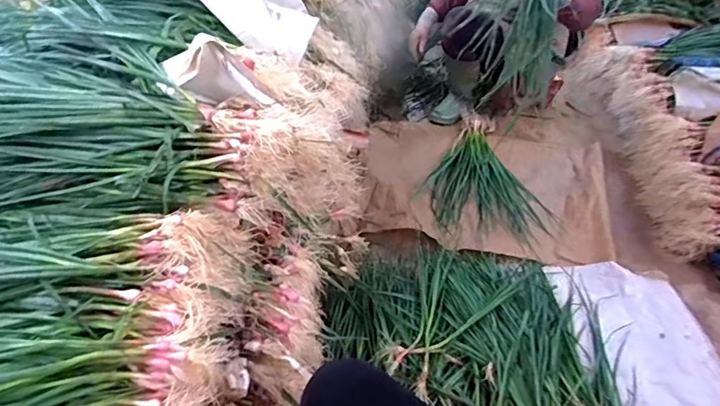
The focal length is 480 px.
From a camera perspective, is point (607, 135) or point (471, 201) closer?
point (471, 201)

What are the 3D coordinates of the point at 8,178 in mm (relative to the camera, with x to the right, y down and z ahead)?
(-543, -38, 745)

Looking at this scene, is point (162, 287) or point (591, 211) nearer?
point (162, 287)

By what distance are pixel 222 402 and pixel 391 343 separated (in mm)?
395

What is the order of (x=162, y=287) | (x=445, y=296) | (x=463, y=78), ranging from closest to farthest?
1. (x=162, y=287)
2. (x=445, y=296)
3. (x=463, y=78)

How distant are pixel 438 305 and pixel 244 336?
19.75 inches

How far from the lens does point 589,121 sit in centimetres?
188.5

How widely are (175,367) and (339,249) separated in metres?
0.499

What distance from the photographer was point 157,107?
722 millimetres

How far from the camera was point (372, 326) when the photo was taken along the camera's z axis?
1.034m

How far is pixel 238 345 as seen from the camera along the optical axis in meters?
0.702

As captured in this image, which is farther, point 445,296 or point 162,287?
point 445,296

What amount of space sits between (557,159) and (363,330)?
1.025 metres

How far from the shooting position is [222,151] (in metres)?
0.721

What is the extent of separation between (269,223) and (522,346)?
0.596m

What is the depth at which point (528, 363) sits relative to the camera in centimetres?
96.9

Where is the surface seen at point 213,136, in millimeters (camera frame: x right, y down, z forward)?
(-217, -98, 717)

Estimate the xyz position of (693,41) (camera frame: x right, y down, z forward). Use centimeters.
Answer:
(131.5, -63.7, 190.3)

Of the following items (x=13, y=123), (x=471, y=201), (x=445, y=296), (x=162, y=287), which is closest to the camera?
(x=162, y=287)

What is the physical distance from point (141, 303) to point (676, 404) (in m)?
1.060

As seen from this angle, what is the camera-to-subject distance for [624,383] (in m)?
1.039

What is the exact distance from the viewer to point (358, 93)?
1.070 m

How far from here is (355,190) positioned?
101.8 centimetres
